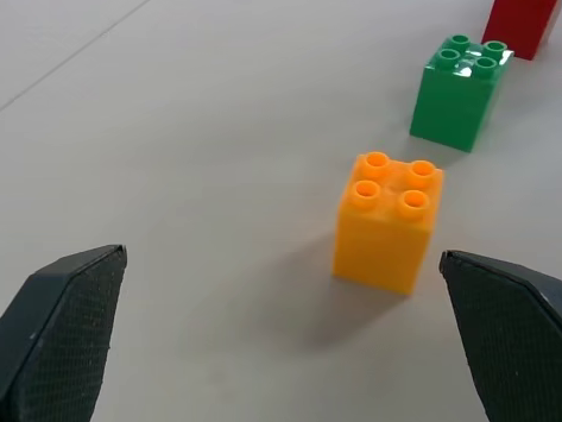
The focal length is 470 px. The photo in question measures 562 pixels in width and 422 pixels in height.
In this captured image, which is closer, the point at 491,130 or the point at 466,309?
the point at 466,309

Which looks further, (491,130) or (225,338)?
(491,130)

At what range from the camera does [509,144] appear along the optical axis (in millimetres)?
227

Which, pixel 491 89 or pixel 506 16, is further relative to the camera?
pixel 506 16

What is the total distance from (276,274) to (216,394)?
5.2 centimetres

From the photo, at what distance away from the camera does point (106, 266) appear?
8.8 cm

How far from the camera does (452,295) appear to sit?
10.1 cm

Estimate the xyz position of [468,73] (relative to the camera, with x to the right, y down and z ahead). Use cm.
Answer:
(8.3, -6.1, 21.5)

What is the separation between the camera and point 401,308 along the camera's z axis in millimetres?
166

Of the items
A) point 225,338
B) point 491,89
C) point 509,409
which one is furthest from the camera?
point 491,89

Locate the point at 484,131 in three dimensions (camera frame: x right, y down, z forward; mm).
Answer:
(99, -39, 236)

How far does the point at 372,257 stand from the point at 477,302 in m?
0.076

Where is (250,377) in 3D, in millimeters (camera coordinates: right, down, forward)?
(-10, 54, 149)

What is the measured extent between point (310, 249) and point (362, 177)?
3.8 centimetres

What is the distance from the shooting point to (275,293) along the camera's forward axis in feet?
0.566

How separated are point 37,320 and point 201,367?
9.6 centimetres

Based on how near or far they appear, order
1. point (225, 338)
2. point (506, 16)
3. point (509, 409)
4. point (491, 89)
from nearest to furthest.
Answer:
point (509, 409) < point (225, 338) < point (491, 89) < point (506, 16)

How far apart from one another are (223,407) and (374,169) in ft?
0.304

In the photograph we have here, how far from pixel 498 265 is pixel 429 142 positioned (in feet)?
0.505

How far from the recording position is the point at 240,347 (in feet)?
0.515

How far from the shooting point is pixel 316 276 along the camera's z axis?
0.177 metres

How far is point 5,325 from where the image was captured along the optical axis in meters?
0.062

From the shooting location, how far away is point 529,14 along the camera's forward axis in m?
0.273
